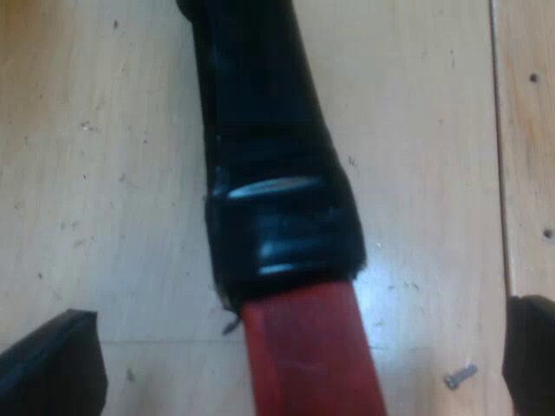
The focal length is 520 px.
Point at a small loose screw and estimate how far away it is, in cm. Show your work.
Position in the image: (460, 374)
Endpoints: (446, 385), (473, 364)
Span in pixels = sqrt((473 - 446)**2 + (385 - 364)**2) = 34 px
True span ~ 1.3 cm
Depth = focal length * true span / span in pixels = 520 * 1.3 / 34 = 19.9 cm
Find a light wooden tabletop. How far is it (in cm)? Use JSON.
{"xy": [103, 174], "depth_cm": 23.0}
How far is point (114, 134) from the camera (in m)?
0.235
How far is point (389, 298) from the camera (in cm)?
20.9
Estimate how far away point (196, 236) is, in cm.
22.1
